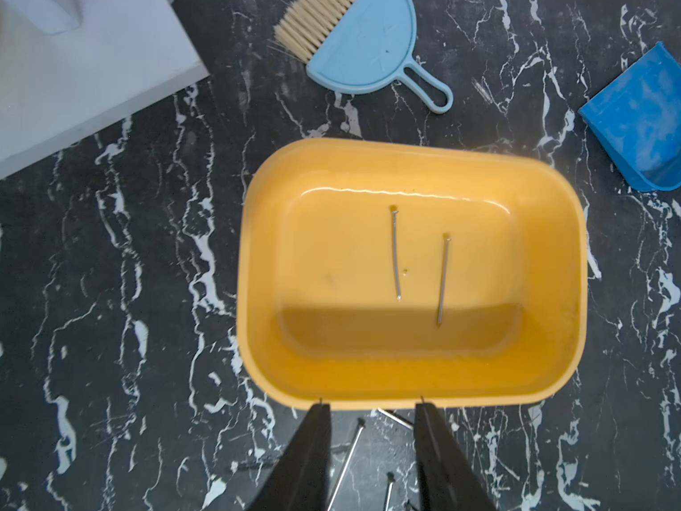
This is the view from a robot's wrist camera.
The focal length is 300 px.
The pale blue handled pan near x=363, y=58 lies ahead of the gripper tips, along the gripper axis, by 0.240 m.
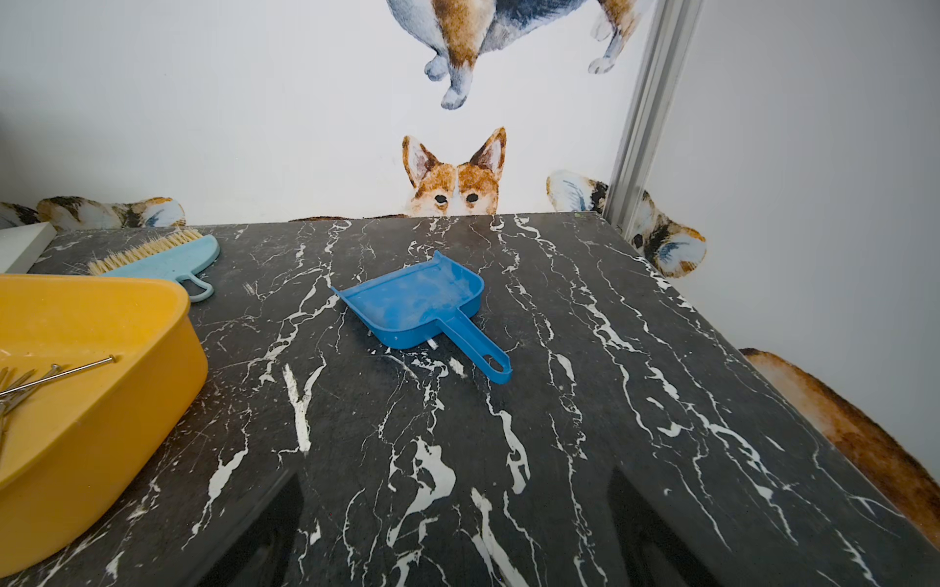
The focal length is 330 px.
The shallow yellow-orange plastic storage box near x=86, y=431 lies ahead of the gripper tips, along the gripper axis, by 0.051 m.
